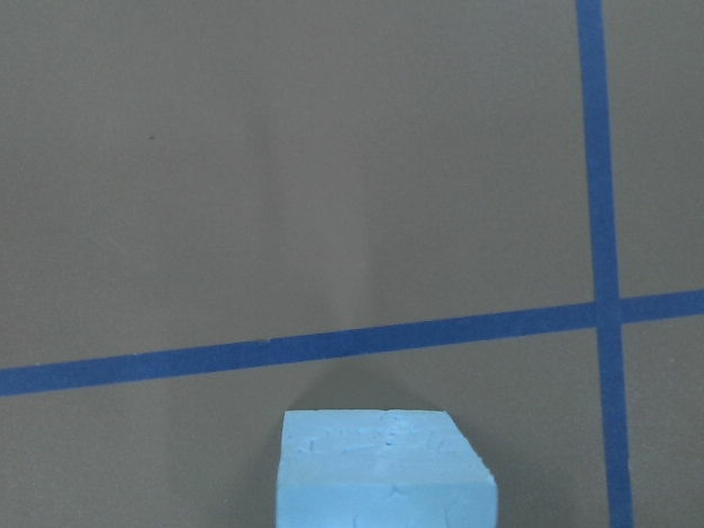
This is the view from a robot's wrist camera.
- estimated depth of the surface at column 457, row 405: 8.0 inches
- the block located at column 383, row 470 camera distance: 5.9 inches
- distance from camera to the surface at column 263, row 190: 7.5 inches
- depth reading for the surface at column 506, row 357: 8.0 inches
